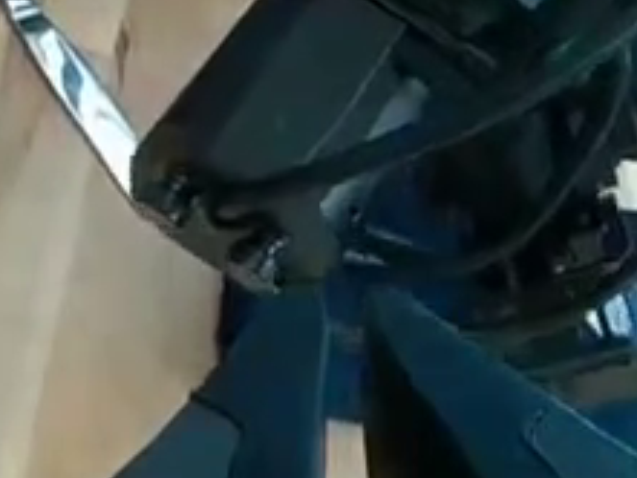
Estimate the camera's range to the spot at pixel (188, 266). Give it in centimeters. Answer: Seen from the camera, the spot at pixel (188, 266) lies at a depth of 34.2 cm.
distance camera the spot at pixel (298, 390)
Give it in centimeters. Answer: In camera coordinates, the spot at pixel (298, 390) has a depth of 7.7 cm.
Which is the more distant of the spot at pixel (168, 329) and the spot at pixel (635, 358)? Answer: Measured from the camera, the farther of the spot at pixel (168, 329) and the spot at pixel (635, 358) is the spot at pixel (168, 329).
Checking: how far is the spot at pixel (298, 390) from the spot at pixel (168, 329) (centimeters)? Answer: The segment joining the spot at pixel (298, 390) and the spot at pixel (168, 329) has a length of 25.3 cm.
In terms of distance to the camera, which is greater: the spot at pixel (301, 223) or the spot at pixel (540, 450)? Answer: Of the pair the spot at pixel (301, 223) and the spot at pixel (540, 450), the one farther out is the spot at pixel (301, 223).
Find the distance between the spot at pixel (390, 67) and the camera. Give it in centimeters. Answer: Looking through the camera, the spot at pixel (390, 67) is about 21.2 cm away.
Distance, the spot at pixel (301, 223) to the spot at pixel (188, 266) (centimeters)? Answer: In the real scene, the spot at pixel (301, 223) and the spot at pixel (188, 266) are separated by 14.0 cm, point to point.
